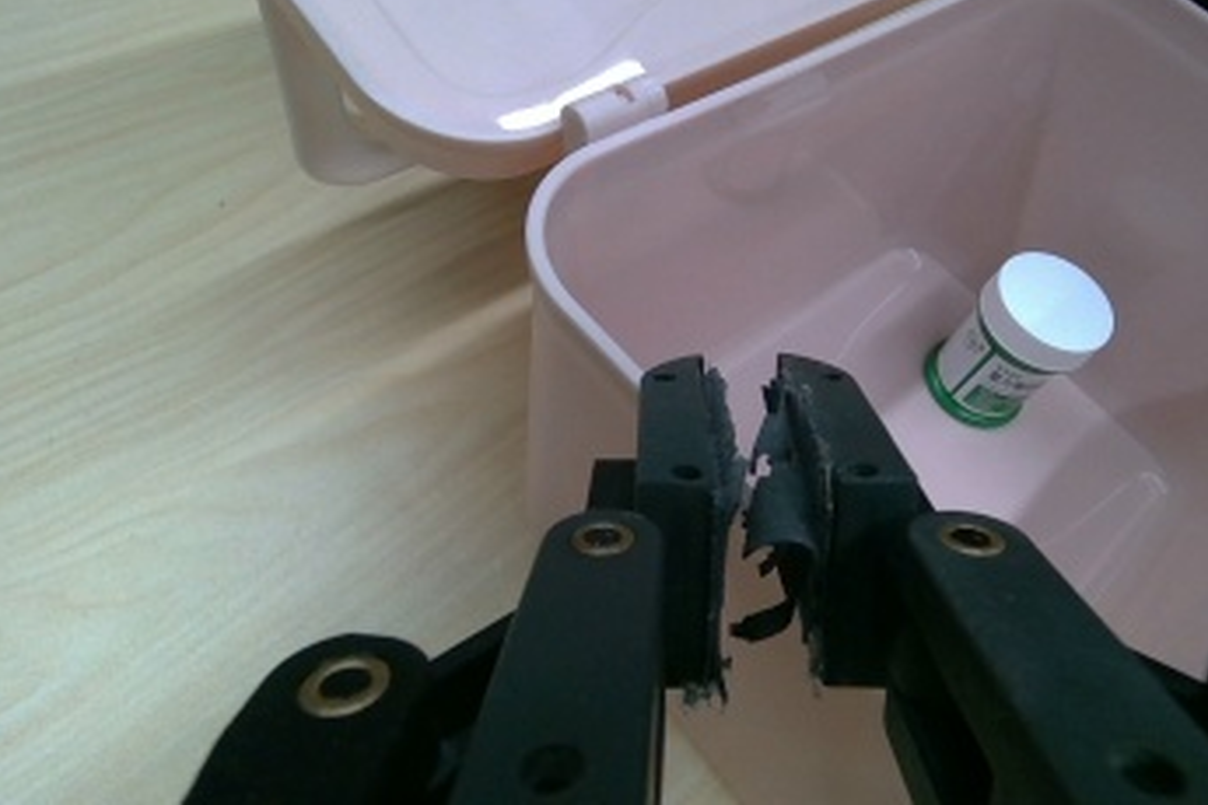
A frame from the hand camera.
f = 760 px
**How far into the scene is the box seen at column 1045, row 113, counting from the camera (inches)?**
10.1 in

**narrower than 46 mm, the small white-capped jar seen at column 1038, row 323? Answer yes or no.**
Yes

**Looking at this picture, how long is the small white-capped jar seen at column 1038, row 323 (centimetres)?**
6.6 cm

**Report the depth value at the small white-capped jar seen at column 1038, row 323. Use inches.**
9.3 in

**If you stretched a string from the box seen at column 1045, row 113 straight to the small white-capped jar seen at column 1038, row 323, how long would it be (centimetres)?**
7.6 cm

